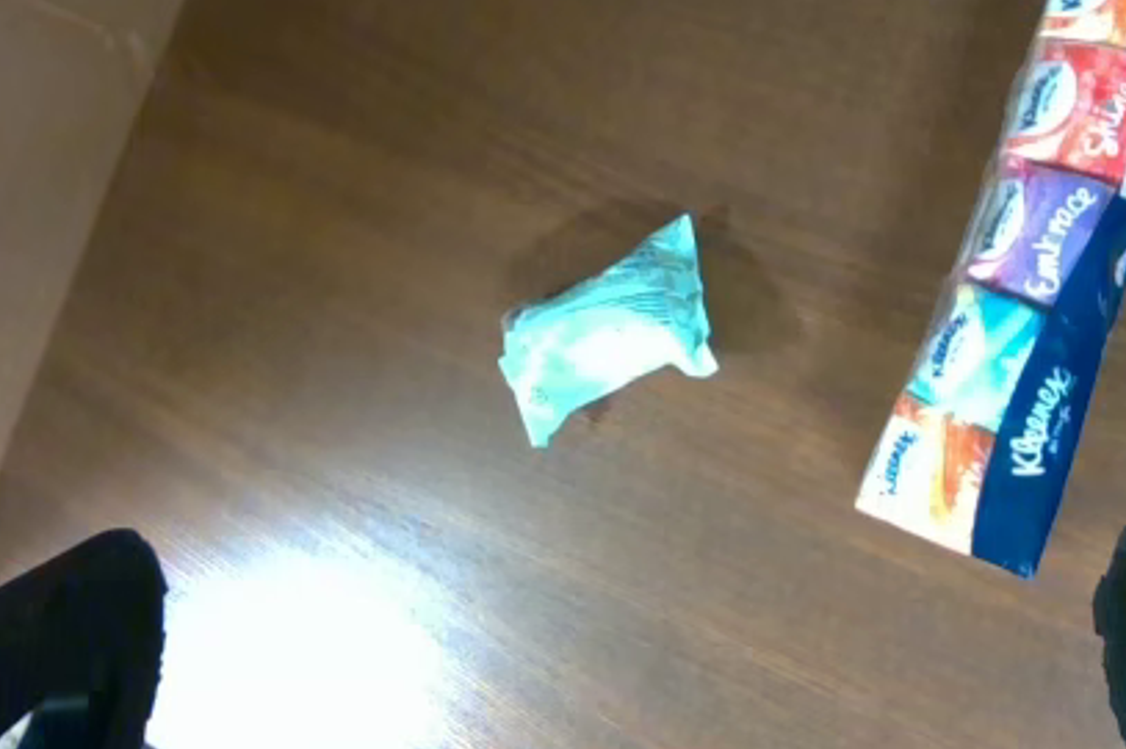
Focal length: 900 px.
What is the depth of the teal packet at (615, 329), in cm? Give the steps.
Actual size: about 10.9 cm
Edges: (504, 378), (702, 293)
Size in the image = sqrt((702 - 504)^2 + (378 - 293)^2) = 215 px
Distance = focal length * actual size / size in the image = 900 * 10.9 / 215 = 45.6 cm
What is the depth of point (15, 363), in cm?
58.6
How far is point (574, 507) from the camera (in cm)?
46.7
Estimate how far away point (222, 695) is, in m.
0.52
